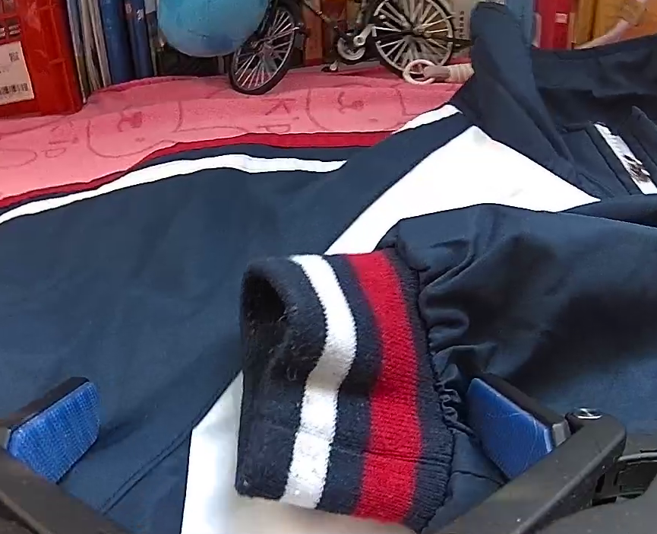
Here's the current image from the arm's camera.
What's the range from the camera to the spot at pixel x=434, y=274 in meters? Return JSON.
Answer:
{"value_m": 0.142}
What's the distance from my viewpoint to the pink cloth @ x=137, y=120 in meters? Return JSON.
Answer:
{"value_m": 0.312}
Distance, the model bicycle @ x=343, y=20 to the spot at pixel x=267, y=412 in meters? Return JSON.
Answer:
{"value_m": 0.311}
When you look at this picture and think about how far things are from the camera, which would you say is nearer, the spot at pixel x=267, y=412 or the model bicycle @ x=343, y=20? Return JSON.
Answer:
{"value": "spot at pixel x=267, y=412"}
